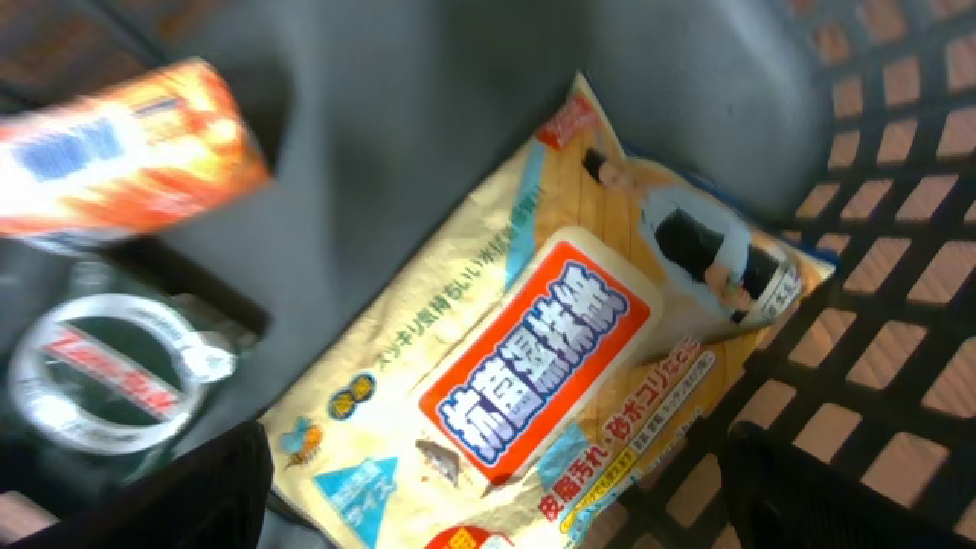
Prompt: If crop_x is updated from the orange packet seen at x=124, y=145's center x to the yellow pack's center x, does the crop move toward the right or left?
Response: Right

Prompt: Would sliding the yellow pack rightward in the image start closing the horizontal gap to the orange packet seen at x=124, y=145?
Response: No

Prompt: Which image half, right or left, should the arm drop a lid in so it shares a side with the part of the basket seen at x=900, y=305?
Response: Right

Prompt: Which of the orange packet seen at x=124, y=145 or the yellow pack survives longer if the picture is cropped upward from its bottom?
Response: The orange packet

